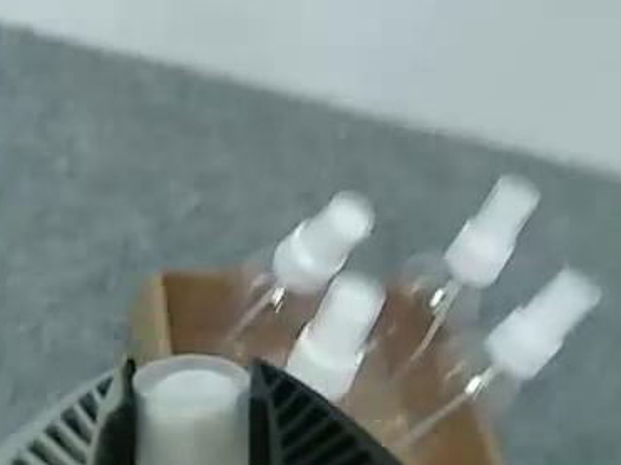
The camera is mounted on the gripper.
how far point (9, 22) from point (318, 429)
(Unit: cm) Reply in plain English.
Roughly 43.4 centimetres in a straight line.
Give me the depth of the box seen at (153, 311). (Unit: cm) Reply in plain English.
It's roughly 34.4 centimetres from the lens.
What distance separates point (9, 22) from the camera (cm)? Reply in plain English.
46.9 centimetres or so.
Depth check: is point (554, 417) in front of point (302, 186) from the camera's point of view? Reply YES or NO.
YES
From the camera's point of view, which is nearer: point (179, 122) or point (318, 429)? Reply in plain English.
That would be point (318, 429).
